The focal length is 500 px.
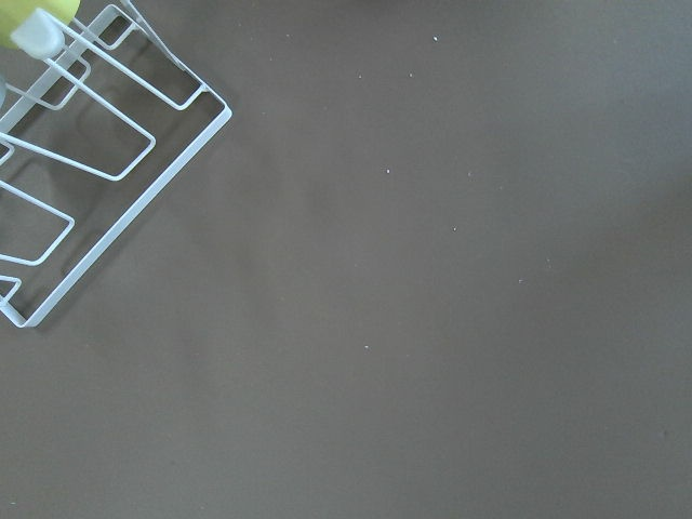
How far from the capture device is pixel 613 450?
353mm

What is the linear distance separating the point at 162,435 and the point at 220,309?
0.101m

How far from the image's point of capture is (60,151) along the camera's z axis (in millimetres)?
393

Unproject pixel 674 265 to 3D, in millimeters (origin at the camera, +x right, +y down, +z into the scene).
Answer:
(237, 2, 363)

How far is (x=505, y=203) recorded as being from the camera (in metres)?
0.373

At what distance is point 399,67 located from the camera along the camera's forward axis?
0.387 metres

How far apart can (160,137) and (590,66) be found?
1.091 ft

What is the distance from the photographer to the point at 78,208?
388 mm

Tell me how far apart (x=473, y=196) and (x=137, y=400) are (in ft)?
0.957

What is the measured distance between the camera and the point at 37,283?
385 mm

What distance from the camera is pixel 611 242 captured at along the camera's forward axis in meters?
0.366

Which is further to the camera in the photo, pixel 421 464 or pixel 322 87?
pixel 322 87

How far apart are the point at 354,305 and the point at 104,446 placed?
212mm

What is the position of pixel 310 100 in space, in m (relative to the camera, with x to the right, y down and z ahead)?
(-0.027, -0.125, 0.387)

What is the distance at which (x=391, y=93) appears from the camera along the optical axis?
1.263 ft

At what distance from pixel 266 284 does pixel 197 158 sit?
0.368 ft

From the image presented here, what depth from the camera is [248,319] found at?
1.230ft

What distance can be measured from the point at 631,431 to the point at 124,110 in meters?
0.445

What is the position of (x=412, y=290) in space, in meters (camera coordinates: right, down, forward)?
(0.049, 0.021, 0.371)

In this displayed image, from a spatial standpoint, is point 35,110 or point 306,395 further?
point 35,110

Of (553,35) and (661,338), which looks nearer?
(661,338)
